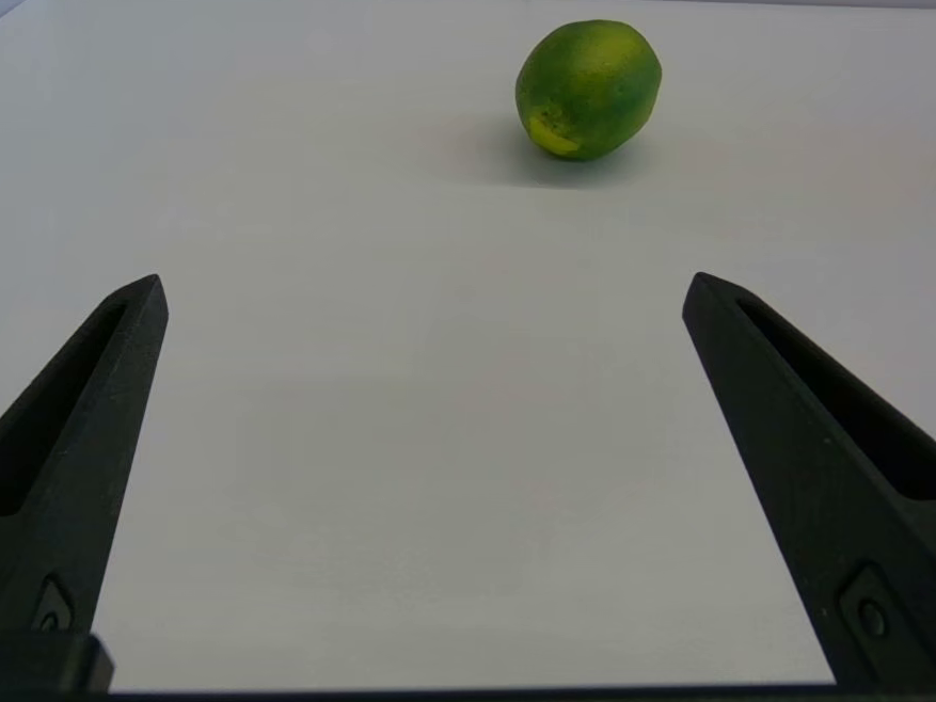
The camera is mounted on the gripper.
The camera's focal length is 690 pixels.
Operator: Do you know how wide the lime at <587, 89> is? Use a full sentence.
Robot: Measured across, the lime at <587, 89> comes to 6.9 cm.
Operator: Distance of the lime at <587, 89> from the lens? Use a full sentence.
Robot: Measured from the camera, the lime at <587, 89> is 31.2 cm away.
